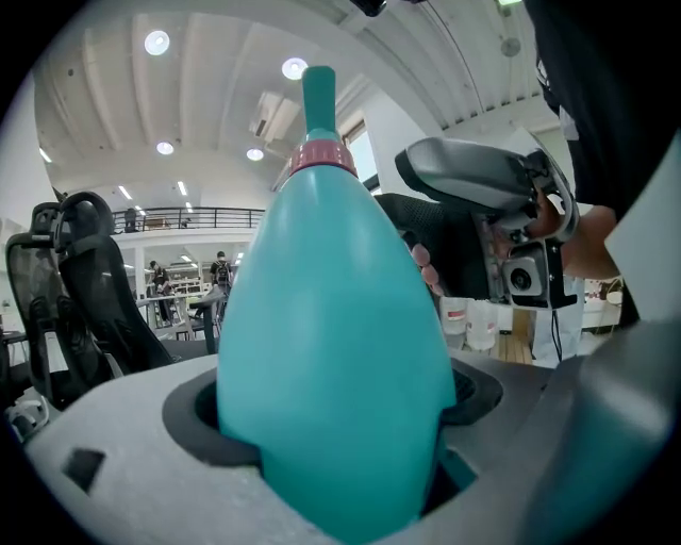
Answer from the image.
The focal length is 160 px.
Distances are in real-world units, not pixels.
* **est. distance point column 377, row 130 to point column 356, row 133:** 3.9 feet
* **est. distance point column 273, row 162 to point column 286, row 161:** 1.7 feet
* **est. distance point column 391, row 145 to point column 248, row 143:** 15.0 feet
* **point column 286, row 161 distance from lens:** 16.3 feet
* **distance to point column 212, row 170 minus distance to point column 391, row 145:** 5.6 feet
